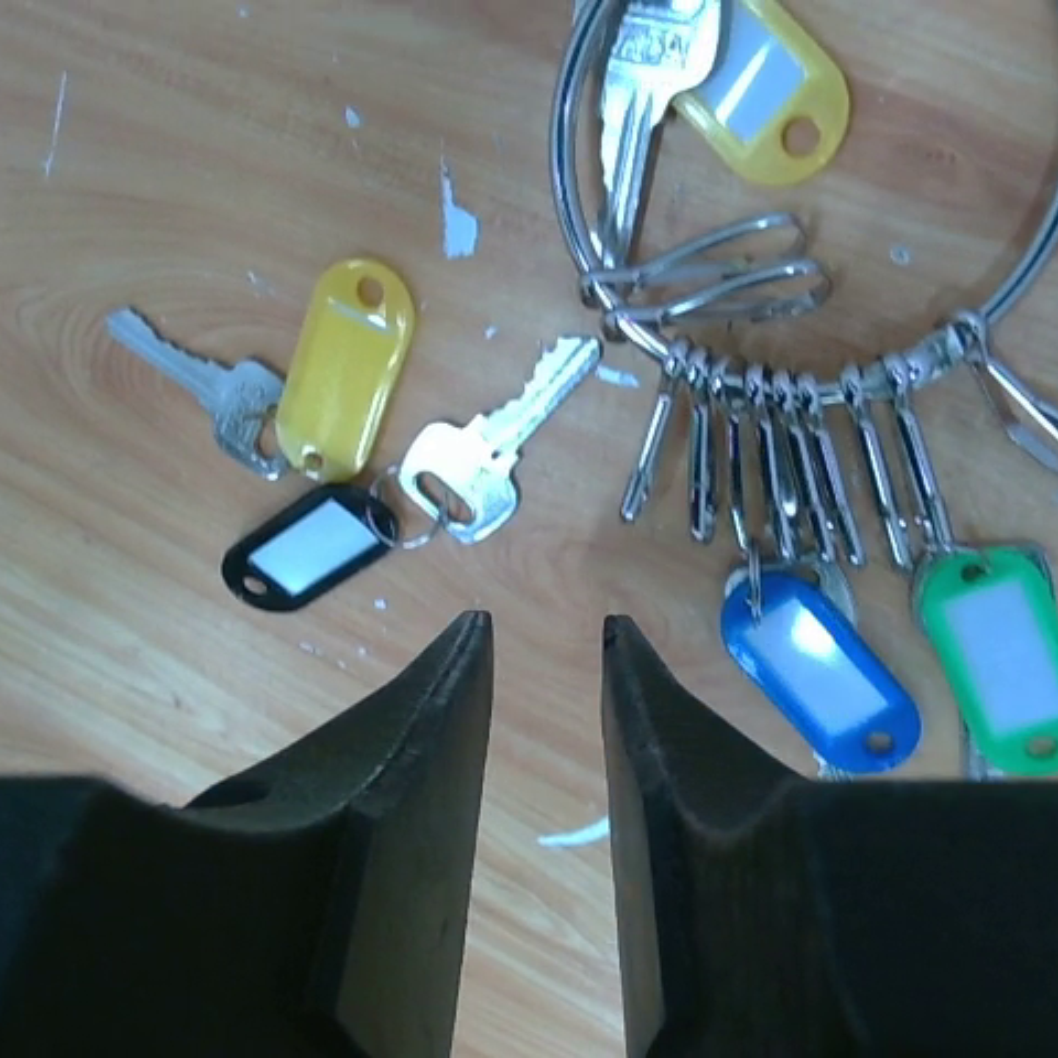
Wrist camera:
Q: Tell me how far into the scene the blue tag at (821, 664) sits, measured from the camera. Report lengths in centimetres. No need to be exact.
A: Approximately 17 centimetres.
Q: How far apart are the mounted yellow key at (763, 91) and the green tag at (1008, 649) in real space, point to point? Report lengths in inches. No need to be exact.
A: roughly 4 inches
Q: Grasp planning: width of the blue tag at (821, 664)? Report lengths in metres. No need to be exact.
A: Probably around 0.02 metres.
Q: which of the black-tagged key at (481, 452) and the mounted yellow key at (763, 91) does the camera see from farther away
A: That's the black-tagged key.
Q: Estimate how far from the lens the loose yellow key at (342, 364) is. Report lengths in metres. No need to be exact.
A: Close to 0.18 metres.
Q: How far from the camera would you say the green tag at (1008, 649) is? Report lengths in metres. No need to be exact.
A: About 0.16 metres.
